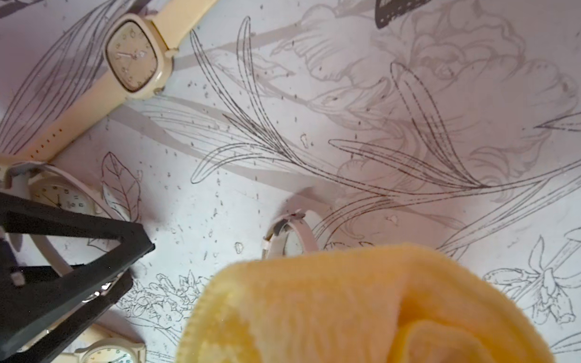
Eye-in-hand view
1. Tell me how far into the scene point (281, 86) sits, measured from the camera.
Point (281, 86) sits about 6.1 inches away.
2. the depth at point (147, 86)?
It's about 6.9 inches away.
3. Point (528, 79) or point (214, 215): which one is nearer the camera?
Point (528, 79) is nearer the lens.
4. I want to know how far point (385, 92) is from the camera.
It's roughly 5.4 inches from the lens.
5. Distance from camera: which is greater, point (447, 229) or point (133, 79)?
I think point (133, 79).
